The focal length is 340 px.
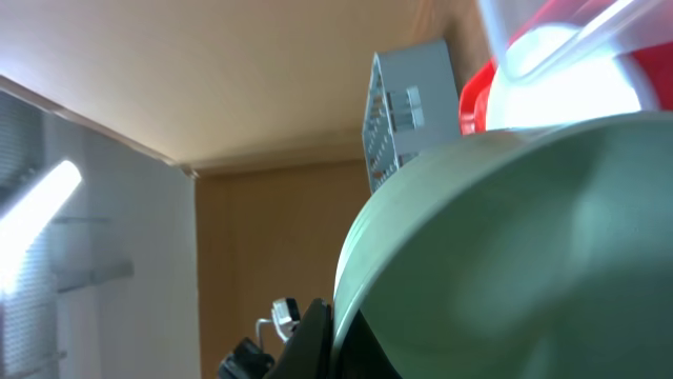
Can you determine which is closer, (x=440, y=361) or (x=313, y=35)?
(x=440, y=361)

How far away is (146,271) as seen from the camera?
2557mm

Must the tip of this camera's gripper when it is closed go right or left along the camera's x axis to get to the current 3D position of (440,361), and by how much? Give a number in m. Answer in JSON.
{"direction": "right", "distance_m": 0.043}

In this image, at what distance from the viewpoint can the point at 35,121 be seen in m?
2.006

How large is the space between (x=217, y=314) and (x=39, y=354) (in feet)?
4.789

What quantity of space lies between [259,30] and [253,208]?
26.44 inches

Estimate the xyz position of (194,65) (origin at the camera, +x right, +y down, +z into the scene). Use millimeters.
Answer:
(-267, -235, 650)

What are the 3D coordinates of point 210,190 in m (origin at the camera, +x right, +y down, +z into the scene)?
(-0.424, 0.005, 1.181)

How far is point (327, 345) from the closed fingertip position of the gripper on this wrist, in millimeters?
23

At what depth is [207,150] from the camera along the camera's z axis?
108.7 cm

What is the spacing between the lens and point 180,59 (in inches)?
24.67

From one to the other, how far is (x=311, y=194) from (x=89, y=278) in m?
1.903

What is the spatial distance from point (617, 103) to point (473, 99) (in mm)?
213

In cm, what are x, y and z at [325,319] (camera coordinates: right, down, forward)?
(-0.2, 3.0, 7.8)

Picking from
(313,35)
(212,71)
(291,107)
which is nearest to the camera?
(313,35)

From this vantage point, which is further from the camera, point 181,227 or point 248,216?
point 181,227

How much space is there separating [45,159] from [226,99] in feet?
6.372

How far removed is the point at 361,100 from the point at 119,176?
2.308 metres

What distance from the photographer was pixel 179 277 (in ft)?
8.370

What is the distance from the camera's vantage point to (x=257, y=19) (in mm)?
553

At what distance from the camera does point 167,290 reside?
2548 mm

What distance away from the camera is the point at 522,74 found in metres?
0.140

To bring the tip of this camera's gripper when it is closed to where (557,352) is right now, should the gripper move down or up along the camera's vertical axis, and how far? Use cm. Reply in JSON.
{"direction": "down", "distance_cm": 2.8}

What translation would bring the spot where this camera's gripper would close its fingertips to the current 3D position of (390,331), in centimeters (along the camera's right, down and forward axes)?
(2.2, 2.0, 3.6)

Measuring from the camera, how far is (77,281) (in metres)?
2.082

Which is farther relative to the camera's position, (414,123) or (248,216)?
(248,216)

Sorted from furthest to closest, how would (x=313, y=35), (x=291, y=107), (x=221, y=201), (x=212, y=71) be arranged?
(x=221, y=201), (x=291, y=107), (x=212, y=71), (x=313, y=35)
